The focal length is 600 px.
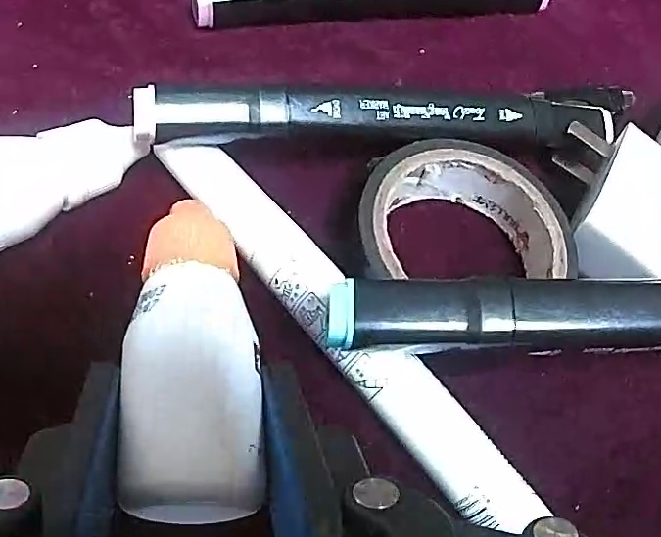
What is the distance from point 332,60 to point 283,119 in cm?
5.9

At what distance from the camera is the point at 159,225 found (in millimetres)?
132

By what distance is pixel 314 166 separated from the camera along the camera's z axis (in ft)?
0.535

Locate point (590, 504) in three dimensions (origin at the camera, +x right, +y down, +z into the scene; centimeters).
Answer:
(6.7, 5.7, 13.1)

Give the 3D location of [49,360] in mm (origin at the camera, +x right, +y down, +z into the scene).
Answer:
(-61, 21, 123)

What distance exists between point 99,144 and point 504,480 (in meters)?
0.119

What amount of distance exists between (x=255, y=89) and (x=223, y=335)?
0.206 feet

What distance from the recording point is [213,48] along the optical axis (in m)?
0.182

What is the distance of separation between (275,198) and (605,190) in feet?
0.287

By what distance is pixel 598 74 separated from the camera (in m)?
0.216

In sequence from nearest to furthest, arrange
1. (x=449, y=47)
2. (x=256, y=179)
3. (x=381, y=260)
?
(x=381, y=260) → (x=256, y=179) → (x=449, y=47)

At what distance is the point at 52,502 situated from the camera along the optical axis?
7.5cm

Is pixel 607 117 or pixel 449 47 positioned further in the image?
pixel 449 47

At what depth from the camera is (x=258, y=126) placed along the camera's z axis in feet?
0.455

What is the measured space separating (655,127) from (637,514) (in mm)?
144

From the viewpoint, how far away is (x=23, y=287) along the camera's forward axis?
12.9 cm

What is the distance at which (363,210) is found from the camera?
13.8 centimetres

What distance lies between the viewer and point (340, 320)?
4.42 inches

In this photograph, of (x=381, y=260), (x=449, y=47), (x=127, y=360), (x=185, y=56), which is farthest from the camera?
(x=449, y=47)

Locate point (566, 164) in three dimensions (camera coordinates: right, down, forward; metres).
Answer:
(0.073, -0.030, 0.174)

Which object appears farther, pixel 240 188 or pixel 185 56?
pixel 185 56

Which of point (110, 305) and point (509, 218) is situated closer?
point (110, 305)

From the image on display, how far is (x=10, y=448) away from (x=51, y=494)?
44mm
